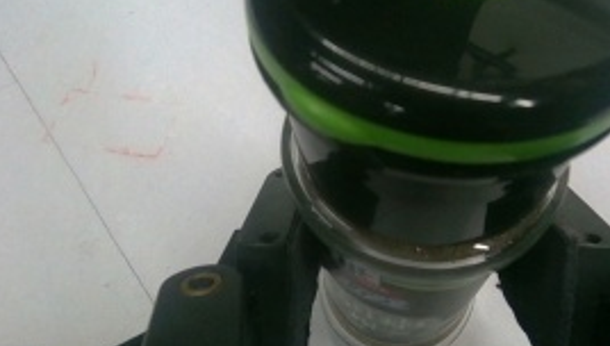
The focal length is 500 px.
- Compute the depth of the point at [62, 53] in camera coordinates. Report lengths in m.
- It's 0.199m away.
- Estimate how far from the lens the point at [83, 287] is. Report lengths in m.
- It's 0.150m away.
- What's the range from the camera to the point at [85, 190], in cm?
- The depth is 16.7cm.
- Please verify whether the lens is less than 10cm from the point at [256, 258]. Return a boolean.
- true
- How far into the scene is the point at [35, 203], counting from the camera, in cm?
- The point at [35, 203] sits about 16.7cm away.
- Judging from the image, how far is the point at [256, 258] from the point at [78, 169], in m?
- Just about 0.122m.
